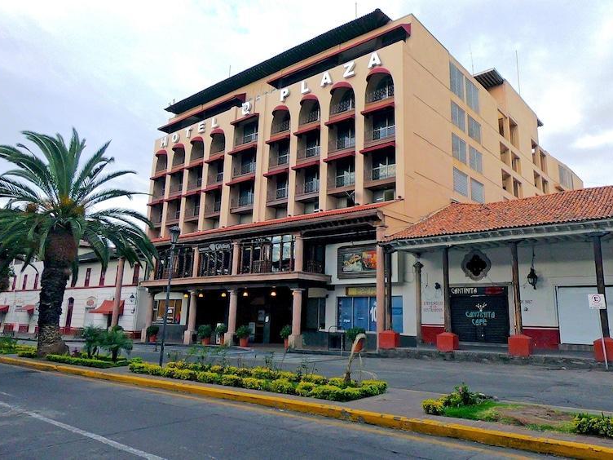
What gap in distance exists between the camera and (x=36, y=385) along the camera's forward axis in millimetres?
12908

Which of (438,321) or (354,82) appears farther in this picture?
(354,82)

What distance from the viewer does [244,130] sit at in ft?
131

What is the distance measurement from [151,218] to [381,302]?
32231mm

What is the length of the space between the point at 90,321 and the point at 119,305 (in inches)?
217

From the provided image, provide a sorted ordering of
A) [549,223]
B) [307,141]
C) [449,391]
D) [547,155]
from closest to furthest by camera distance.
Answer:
[449,391]
[549,223]
[307,141]
[547,155]

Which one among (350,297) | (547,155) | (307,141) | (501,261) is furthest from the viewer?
(547,155)

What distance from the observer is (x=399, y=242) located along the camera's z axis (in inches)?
858

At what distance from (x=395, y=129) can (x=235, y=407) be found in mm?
21695

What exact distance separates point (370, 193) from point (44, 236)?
730 inches

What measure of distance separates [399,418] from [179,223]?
124 feet

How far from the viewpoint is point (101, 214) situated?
834 inches

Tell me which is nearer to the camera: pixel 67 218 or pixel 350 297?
pixel 67 218

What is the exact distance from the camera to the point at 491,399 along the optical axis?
9022mm

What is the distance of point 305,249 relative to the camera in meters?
28.4

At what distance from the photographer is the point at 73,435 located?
7.22 m

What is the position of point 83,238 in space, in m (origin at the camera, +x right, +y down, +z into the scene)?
(-10.22, 0.39, 21.17)

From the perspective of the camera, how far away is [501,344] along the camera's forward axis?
21.6 m

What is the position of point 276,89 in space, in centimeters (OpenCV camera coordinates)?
(-252, -1214, 3870)

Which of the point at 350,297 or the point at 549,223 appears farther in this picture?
the point at 350,297

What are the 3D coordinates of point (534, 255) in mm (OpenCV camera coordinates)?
(11021, 1234, 20995)

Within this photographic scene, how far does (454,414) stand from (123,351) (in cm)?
2282

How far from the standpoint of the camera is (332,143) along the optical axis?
31584 mm
